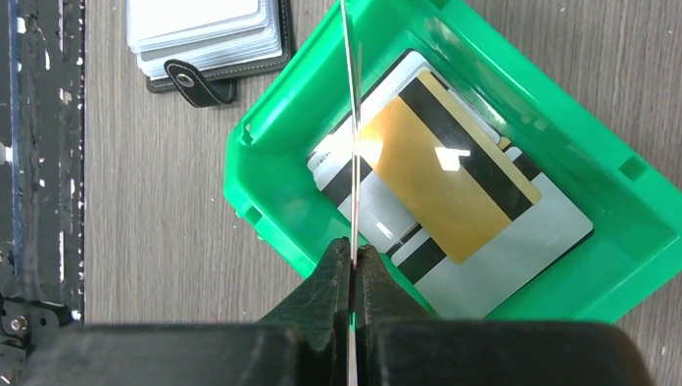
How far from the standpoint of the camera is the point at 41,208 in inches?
12.82

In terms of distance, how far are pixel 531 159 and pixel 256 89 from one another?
164 mm

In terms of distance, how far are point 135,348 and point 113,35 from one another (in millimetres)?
318

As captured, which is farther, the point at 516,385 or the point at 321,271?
the point at 321,271

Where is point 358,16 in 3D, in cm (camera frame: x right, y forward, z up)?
(0.8, 19.7, 8.2)

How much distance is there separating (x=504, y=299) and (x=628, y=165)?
93mm

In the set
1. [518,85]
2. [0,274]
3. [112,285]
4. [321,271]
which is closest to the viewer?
[321,271]

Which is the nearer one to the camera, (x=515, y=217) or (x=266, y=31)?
(x=515, y=217)

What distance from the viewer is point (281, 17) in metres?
0.25

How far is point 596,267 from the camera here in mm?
162

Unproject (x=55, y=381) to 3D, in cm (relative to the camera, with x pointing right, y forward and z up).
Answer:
(-2.1, 3.2, -1.4)

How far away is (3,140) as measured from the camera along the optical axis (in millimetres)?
327

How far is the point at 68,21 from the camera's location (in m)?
0.31

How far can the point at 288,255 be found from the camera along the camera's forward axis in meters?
0.18

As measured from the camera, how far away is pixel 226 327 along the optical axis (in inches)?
1.36

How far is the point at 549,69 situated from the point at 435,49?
2.31 inches

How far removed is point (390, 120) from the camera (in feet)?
0.71

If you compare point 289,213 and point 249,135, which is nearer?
point 289,213

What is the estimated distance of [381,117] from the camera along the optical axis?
21.9 centimetres

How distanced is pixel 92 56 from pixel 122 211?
10.9cm

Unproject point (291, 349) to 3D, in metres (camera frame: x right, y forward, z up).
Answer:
(-0.004, 0.037, -0.014)

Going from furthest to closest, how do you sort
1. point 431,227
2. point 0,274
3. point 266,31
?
point 0,274 > point 266,31 > point 431,227

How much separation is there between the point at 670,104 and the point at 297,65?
0.603 feet
